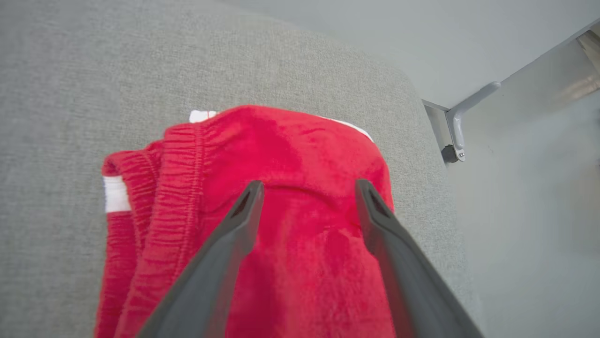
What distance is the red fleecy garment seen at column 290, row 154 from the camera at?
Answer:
around 14.0 cm
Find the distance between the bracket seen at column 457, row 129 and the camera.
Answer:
around 82.8 cm
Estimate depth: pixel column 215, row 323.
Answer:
around 6.1 cm
